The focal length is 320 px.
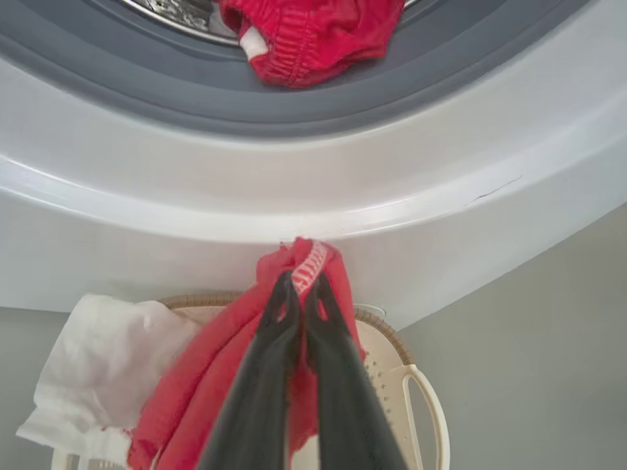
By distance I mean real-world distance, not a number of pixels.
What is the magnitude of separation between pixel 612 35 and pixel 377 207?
0.138 metres

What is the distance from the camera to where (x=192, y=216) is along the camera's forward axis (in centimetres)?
21.7

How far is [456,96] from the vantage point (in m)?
0.157

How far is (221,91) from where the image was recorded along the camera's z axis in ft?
0.505

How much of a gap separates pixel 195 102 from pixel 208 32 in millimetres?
46

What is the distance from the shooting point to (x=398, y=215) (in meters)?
0.215

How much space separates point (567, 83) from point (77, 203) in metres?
0.278

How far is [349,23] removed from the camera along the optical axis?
5.91 inches

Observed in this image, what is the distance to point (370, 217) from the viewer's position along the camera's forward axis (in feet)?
0.717

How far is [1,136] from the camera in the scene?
15.6 centimetres

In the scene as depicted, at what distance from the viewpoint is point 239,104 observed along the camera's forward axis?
0.156 meters

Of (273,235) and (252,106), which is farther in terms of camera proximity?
(273,235)

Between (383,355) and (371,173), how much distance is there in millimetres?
193

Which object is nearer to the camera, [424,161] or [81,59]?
[81,59]

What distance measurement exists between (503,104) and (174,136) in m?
0.173

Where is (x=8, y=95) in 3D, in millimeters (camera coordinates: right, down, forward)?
(-146, -67, 138)

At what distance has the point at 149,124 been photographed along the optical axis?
16.1 centimetres

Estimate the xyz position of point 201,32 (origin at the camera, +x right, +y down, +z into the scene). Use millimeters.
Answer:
(-61, -111, 166)

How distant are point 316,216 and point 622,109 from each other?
173mm

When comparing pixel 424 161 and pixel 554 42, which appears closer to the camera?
pixel 554 42

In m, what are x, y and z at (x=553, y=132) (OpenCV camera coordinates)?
(0.129, -0.055, 0.171)
